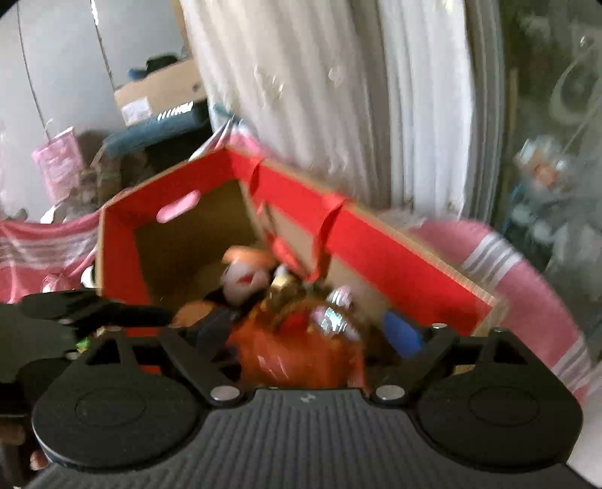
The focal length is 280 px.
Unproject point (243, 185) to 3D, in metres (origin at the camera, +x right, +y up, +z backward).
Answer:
(-0.126, 0.117, -0.522)

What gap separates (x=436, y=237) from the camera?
52.9cm

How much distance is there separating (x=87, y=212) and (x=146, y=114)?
38.3 centimetres

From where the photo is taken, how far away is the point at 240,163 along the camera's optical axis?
1.507 ft

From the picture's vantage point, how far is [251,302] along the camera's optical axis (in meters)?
0.420

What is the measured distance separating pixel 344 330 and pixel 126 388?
30.4 cm

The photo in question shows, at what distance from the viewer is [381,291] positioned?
265 millimetres

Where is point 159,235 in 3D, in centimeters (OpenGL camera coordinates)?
(-28.1, 2.1, -47.8)

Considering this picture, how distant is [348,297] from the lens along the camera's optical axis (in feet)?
1.147

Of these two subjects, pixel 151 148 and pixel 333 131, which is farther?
pixel 151 148

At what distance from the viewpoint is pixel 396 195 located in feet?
2.547

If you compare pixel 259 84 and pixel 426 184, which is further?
pixel 426 184

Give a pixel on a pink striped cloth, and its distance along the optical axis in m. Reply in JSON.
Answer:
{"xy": [527, 286], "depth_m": 0.344}

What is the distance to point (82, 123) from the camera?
841 mm

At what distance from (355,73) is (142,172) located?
0.783 metres

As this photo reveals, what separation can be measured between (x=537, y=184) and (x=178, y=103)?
3.185ft

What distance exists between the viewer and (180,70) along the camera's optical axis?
0.551 m

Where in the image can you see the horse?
[301,350]

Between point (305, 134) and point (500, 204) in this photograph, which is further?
point (500, 204)
